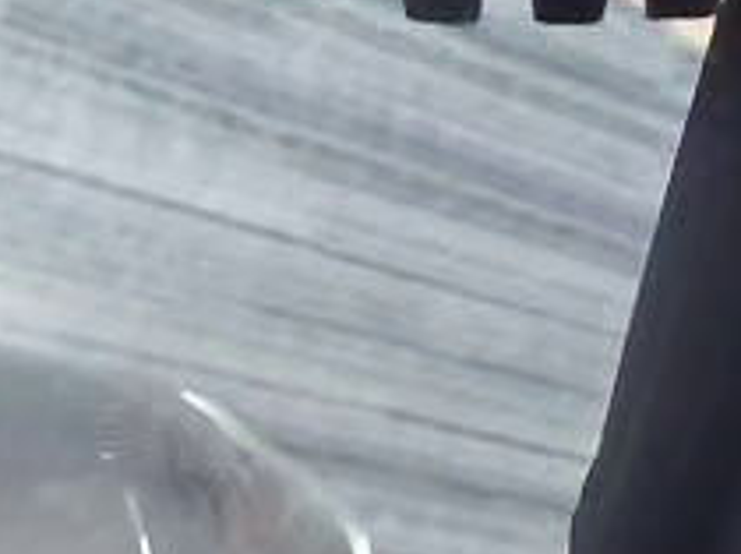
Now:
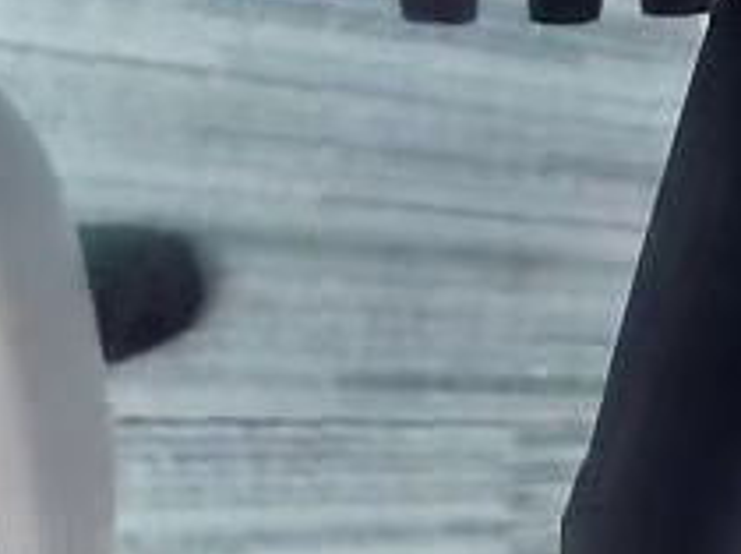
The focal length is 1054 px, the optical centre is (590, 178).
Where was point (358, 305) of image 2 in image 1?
[421, 548]
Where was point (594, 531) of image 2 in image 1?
on the gripper
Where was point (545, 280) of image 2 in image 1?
hidden
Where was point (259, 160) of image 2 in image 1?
[335, 350]
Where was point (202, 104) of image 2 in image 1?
[283, 274]
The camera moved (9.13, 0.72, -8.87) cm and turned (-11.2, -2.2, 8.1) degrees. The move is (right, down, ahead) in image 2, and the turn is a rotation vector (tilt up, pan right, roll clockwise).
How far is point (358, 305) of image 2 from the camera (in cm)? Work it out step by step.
Same point in image 1: (421, 548)
Lens distortion: small
Corrected for the turn = (421, 548) rotated by (11.2, 2.2, -8.1) degrees = (506, 344)
Shift in x = 506 − 358 = 148 px
Pixels from centre = 506 − 590 = -84 px
Depth = (focal length × move right − pixels from centre × move ahead) ÷ shift = (1054 × 9.13 − (-84) × (-8.87)) ÷ 148 = (9623.02 − 745.08) ÷ 148 = 8877.94 ÷ 148 = 60.0 cm
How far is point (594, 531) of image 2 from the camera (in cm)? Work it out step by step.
Same point in image 1: it moves with the camera, so can't triangulate
Depth ≈ 6.5 cm
